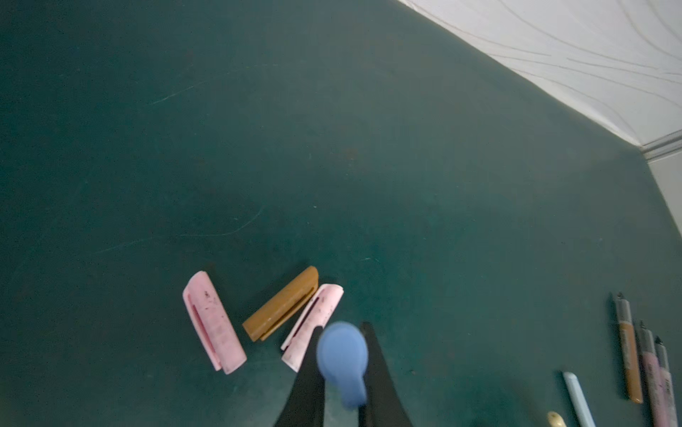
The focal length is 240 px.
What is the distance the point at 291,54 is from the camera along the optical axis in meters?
0.26

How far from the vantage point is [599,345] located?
28.1cm

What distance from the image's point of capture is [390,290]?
20.7cm

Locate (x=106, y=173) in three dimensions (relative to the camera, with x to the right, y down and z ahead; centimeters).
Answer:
(-15.4, -1.9, 15.9)

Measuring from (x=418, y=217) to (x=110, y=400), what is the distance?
9.89 inches

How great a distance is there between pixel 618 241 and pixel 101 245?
64.1 cm

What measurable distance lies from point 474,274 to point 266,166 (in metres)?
0.23

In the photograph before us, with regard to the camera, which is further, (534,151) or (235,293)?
(534,151)

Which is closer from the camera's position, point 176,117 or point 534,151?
point 176,117

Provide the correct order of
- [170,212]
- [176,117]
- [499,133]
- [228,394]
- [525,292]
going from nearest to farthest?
[228,394]
[170,212]
[176,117]
[525,292]
[499,133]

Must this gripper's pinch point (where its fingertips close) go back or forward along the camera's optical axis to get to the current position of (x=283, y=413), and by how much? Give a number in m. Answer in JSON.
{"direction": "back", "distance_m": 0.032}

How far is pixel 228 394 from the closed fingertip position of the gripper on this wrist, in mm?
100

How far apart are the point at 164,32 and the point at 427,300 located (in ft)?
1.06

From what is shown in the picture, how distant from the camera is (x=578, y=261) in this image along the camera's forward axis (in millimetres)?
324

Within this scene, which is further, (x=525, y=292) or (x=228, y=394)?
(x=525, y=292)

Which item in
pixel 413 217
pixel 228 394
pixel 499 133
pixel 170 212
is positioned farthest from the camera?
pixel 499 133

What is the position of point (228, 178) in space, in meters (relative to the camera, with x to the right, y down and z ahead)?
(-0.085, -0.019, 0.188)

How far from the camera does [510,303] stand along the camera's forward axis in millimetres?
253

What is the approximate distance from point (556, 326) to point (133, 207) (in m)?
0.41

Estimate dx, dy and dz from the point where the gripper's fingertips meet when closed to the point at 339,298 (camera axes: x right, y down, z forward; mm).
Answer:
(3, 14, 84)

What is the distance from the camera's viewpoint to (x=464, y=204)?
0.28 meters

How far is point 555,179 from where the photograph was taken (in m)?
0.37

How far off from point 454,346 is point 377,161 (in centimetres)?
17.6

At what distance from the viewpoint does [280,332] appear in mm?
164

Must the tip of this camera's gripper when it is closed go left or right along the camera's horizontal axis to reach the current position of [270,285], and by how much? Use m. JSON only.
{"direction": "left", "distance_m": 0.047}

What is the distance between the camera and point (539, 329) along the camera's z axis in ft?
0.84

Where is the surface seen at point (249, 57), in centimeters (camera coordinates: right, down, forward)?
(-8.6, -13.5, 23.5)
